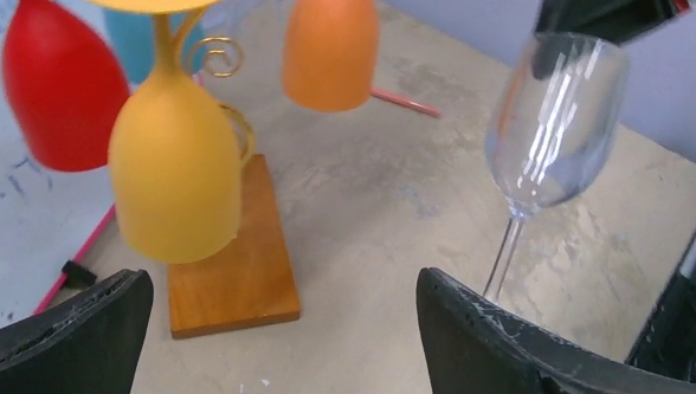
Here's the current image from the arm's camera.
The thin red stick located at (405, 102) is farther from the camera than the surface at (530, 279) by 16.8 centimetres.
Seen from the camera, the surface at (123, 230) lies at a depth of 30.3 centimetres.
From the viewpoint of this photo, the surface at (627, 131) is 75.8 centimetres away.
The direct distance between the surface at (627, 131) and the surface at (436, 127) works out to 28.5 centimetres.
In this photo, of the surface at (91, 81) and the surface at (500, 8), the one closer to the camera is the surface at (91, 81).
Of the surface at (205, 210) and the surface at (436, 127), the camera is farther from the surface at (436, 127).
